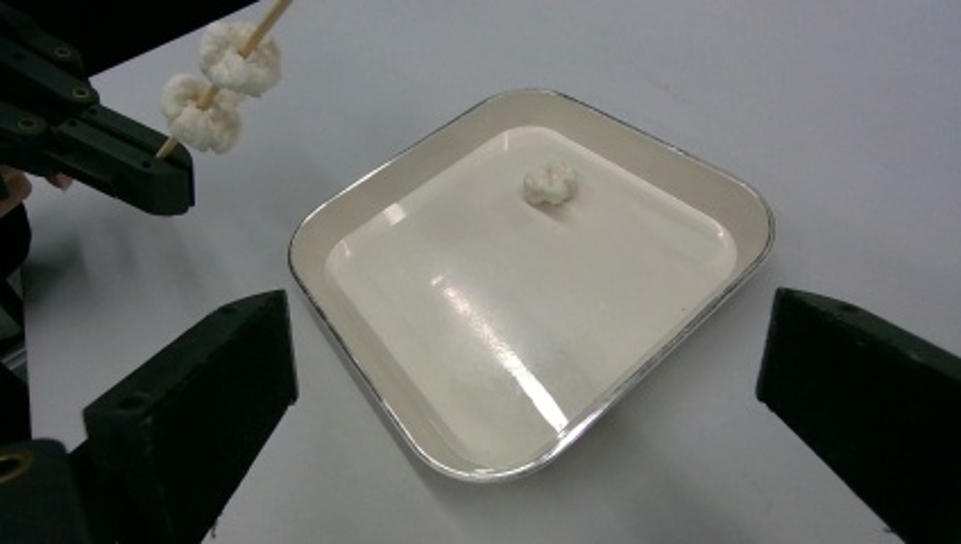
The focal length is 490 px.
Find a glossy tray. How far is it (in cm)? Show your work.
Position in the image: (506, 307)
Endpoints: (368, 381), (683, 152)
Size in pixels = √((683 - 368)² + (381 - 152)²) = 389 px
True size ≈ 15.1 cm
Depth = focal length × true size / size in pixels = 490 × 15.1 / 389 = 19.0 cm
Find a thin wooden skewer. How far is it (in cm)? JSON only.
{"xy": [252, 41], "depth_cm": 13.4}
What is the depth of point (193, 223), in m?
0.267
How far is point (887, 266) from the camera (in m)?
0.170
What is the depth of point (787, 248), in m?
0.182
